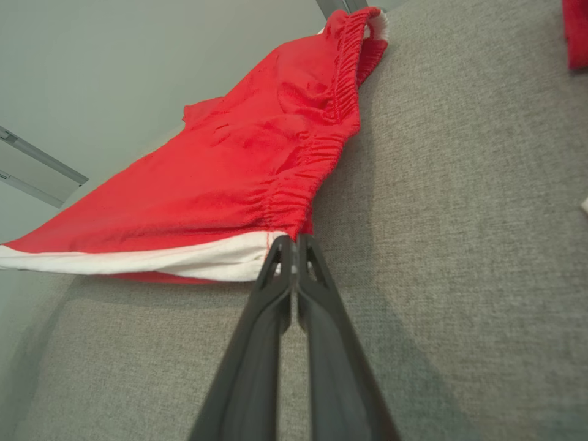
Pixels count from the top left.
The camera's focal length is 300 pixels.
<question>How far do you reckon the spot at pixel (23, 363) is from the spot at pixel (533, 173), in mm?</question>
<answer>Around 433 mm.</answer>
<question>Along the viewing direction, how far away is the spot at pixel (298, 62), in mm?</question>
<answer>Roughly 193 mm.</answer>
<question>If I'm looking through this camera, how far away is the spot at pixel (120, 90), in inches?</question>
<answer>It's about 25.0 in away.</answer>
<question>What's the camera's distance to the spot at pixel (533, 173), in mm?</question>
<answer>115 mm.</answer>
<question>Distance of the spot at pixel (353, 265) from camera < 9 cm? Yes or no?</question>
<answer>no</answer>
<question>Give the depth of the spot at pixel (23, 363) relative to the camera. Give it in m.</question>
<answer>Roughly 0.284 m.</answer>
